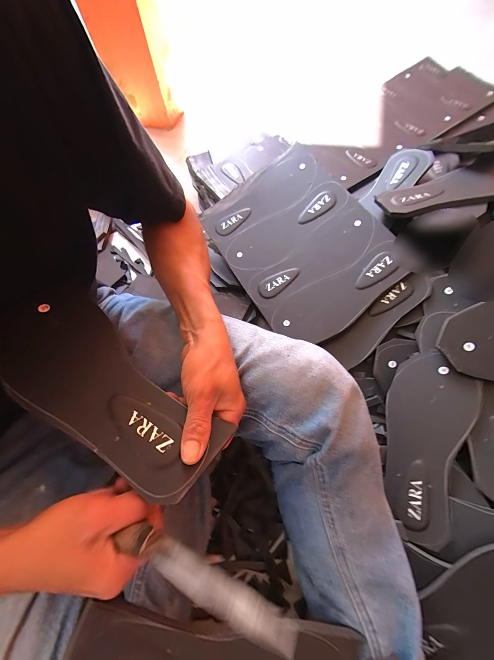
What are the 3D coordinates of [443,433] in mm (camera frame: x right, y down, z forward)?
(260, 137, 344)

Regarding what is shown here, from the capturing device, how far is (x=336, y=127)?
70.6 centimetres

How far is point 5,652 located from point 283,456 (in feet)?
1.03

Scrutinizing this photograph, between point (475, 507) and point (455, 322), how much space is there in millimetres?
230

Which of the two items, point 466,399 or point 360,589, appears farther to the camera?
point 466,399

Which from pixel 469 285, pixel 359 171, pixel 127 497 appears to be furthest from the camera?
pixel 359 171

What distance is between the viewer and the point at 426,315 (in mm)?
403

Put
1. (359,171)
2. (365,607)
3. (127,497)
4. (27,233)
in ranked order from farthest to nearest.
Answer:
(359,171)
(27,233)
(365,607)
(127,497)

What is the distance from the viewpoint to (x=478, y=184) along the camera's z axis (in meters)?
0.42

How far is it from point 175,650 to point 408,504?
0.981 feet

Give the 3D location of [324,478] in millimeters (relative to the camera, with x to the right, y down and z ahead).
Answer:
(78, 151, 264)

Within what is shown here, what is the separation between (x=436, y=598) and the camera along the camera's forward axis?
0.29 metres

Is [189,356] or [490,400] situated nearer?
[189,356]

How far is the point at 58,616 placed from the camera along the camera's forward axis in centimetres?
25.1

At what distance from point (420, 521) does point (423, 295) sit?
31.3cm

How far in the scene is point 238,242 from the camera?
51.0 centimetres

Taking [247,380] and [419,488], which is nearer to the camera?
[247,380]

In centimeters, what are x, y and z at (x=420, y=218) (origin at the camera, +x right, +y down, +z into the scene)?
(27.9, -17.9, 41.7)

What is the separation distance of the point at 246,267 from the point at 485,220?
0.39 m

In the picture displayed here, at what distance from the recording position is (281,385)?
250 millimetres

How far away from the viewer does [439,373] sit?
0.37 m

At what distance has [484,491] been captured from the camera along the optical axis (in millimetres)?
319

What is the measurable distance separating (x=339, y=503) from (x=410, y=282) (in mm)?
339
